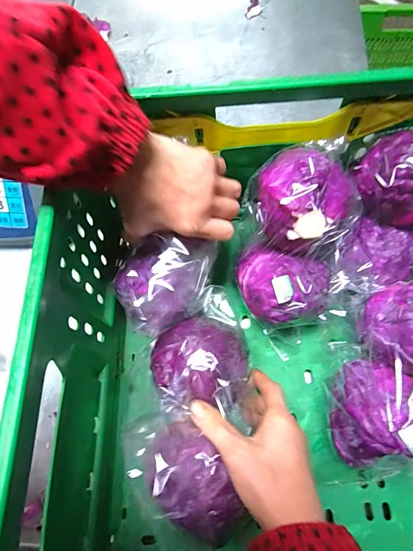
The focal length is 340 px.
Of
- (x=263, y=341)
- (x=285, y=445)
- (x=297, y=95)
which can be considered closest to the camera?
(x=285, y=445)

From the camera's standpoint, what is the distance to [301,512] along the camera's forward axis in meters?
0.233

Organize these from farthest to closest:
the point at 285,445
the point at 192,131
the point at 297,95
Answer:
the point at 192,131, the point at 297,95, the point at 285,445

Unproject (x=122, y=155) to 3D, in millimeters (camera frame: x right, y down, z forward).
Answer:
(-59, -84, 237)

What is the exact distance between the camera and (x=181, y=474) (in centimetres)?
27.7

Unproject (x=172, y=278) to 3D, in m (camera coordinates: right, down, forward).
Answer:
(-0.037, 0.003, 0.361)

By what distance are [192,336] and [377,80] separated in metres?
0.277

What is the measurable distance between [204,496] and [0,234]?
1.345 feet

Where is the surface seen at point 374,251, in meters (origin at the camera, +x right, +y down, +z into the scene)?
(0.177, -0.025, 0.355)

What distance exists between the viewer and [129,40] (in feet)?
1.964

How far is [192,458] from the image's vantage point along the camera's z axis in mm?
283

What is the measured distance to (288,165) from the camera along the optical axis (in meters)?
0.324

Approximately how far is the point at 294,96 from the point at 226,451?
0.305m

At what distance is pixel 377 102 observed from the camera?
312mm

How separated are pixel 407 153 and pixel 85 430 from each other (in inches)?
15.44

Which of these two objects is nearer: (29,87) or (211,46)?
(29,87)

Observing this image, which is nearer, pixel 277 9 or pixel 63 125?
pixel 63 125

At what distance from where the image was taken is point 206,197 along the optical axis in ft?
0.977

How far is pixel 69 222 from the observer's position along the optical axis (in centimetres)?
30.3

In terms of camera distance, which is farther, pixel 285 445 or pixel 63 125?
pixel 285 445

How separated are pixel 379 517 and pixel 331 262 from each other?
26.1 centimetres

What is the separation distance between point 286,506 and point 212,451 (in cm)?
7.1

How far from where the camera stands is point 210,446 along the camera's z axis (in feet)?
0.938
